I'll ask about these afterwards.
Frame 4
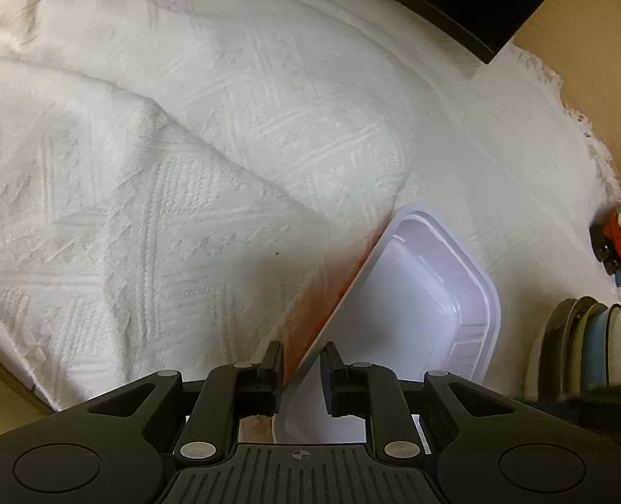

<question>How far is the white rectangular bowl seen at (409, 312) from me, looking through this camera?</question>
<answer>21.5 cm</answer>
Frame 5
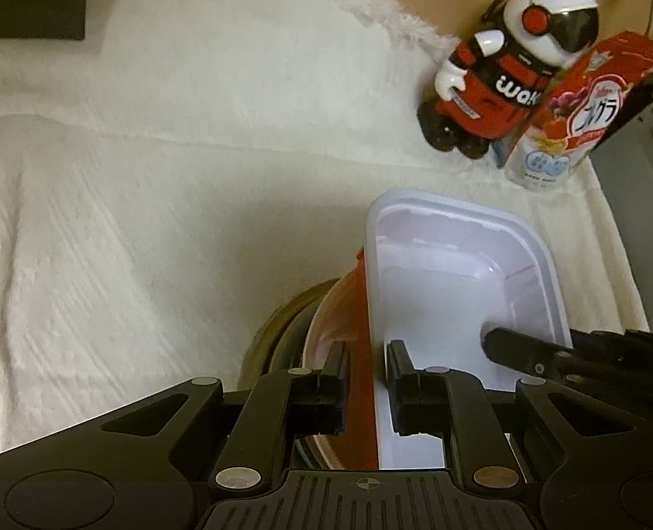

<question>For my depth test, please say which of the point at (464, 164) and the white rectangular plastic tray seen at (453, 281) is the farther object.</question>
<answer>the point at (464, 164)</answer>
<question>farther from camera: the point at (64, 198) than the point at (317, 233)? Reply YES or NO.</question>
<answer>NO</answer>
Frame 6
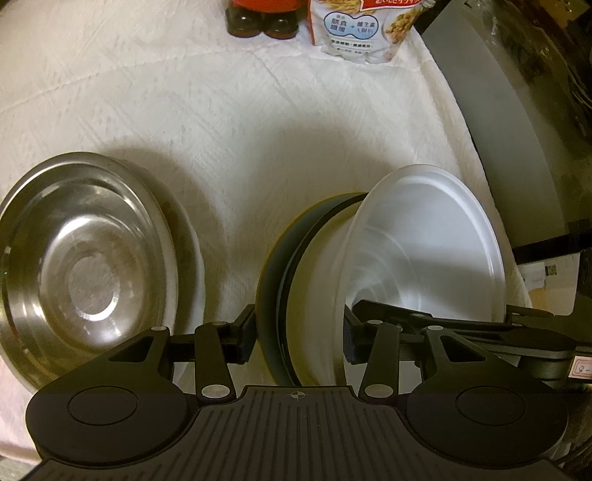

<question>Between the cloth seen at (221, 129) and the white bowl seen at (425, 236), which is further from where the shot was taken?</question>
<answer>the cloth</answer>
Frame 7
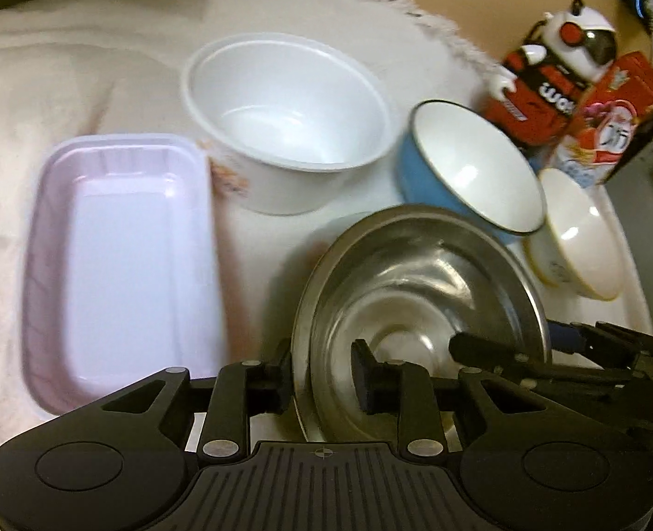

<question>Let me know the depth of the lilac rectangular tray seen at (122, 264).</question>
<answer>21.7 cm</answer>
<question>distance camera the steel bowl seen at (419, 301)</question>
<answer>19.1 cm</answer>
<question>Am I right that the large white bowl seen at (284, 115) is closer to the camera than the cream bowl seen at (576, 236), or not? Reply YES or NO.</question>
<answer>YES</answer>
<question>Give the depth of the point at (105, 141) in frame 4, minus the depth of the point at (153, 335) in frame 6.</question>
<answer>9.8 cm</answer>
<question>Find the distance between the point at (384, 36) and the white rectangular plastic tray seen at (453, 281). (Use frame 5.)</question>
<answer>31.6 cm</answer>
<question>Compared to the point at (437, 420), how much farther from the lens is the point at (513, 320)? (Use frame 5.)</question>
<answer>12.6 cm</answer>
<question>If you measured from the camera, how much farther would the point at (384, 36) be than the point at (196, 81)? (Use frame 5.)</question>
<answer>6.9 cm</answer>
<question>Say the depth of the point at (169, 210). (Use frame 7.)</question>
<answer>23.9 cm</answer>
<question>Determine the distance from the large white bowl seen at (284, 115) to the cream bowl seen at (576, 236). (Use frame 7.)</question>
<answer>36.5 cm</answer>
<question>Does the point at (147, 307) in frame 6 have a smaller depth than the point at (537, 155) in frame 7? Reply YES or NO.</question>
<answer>YES</answer>
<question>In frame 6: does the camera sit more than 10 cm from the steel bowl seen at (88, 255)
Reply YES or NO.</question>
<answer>YES</answer>
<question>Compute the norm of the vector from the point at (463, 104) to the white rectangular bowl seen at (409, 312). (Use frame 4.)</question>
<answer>26.2 cm</answer>
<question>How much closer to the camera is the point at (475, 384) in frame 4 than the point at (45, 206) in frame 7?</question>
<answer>9.7 cm</answer>
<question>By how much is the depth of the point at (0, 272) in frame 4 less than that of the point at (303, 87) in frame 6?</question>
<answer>12.0 cm</answer>
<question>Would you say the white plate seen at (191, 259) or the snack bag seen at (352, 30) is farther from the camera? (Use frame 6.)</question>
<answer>the snack bag</answer>
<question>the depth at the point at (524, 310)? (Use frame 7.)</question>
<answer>16.8 cm</answer>
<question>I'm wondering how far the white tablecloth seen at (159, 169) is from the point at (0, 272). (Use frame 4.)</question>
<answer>11.8 cm</answer>
